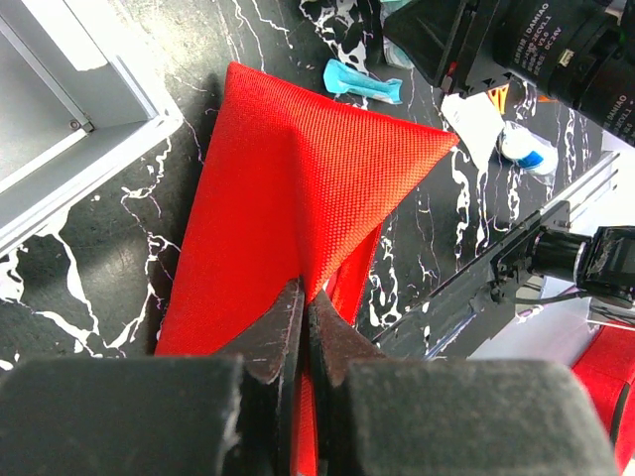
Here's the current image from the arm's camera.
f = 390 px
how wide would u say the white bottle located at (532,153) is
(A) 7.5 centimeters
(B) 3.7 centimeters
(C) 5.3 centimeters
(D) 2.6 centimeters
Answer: B
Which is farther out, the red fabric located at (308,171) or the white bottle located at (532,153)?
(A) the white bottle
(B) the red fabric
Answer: A
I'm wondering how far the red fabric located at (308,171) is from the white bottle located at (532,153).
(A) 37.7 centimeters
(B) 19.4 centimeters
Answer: A
